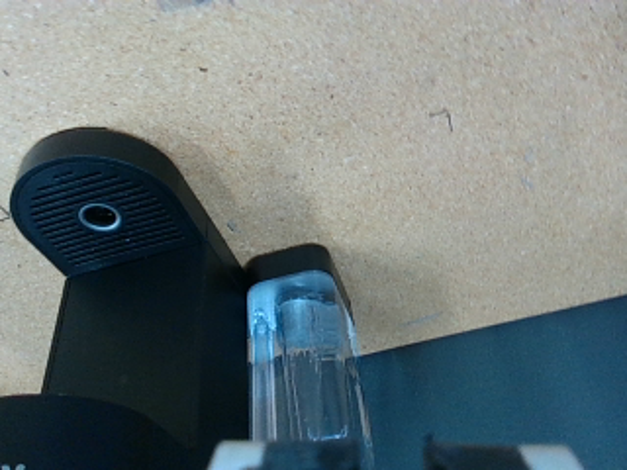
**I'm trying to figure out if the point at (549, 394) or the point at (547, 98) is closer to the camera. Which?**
the point at (547, 98)

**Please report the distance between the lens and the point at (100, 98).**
39 cm

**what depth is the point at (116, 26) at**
36 cm

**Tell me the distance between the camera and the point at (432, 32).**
38 cm

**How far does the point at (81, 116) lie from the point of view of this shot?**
40 cm

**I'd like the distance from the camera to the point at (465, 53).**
39 cm

